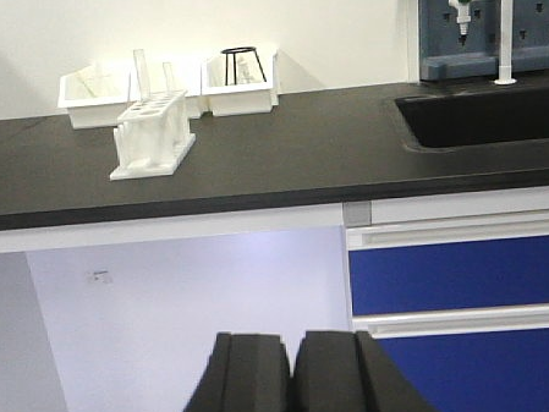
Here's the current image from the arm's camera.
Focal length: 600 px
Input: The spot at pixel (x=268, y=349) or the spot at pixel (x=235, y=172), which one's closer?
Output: the spot at pixel (x=268, y=349)
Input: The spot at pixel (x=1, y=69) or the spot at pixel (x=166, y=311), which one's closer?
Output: the spot at pixel (x=166, y=311)
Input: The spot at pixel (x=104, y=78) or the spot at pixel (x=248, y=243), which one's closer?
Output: the spot at pixel (x=248, y=243)
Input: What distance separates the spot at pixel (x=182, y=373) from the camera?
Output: approx. 1.40 metres
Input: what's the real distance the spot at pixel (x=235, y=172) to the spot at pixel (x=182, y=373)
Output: approx. 0.65 metres
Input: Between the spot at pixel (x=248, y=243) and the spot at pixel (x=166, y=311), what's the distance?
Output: approx. 0.24 metres
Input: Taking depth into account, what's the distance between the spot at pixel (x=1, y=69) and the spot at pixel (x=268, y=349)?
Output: approx. 1.66 metres
